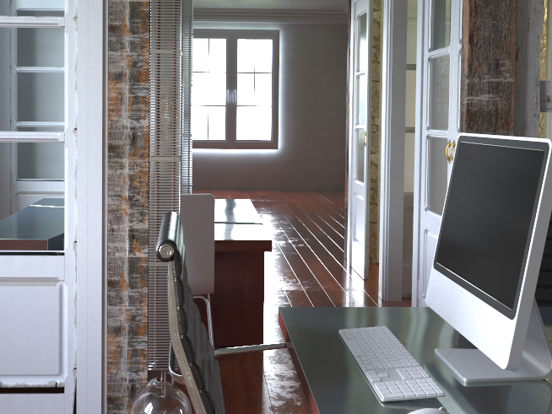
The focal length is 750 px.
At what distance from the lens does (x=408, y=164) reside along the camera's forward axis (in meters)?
5.21

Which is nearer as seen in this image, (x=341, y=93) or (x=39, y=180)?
(x=39, y=180)

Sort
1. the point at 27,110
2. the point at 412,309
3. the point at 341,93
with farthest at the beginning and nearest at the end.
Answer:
the point at 341,93
the point at 27,110
the point at 412,309

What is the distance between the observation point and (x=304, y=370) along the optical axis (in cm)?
157

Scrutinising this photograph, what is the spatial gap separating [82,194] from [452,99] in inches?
76.4

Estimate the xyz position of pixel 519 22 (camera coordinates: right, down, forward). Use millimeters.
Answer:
(905, -689, 2791)

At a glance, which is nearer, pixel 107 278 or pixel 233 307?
pixel 107 278

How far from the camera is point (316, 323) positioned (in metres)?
1.91

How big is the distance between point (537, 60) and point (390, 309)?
1293mm

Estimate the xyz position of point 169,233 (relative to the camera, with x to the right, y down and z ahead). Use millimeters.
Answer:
(-206, 52, 1440)

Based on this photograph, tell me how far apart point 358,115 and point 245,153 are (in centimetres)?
654

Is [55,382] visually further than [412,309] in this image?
Yes

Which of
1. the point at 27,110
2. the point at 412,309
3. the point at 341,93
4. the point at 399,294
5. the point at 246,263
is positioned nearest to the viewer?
the point at 412,309

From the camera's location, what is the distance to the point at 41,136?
2.74 m

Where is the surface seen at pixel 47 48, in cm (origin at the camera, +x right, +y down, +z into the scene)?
(-86, -59, 272)

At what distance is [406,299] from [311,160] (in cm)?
750

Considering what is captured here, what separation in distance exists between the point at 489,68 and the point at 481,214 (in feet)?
4.38

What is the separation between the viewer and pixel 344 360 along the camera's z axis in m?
1.64

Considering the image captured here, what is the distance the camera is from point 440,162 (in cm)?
401

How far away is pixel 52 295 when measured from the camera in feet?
9.30

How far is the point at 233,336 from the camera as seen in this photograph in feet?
13.4

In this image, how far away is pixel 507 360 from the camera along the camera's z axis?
1369 mm

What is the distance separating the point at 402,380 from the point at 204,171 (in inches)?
437
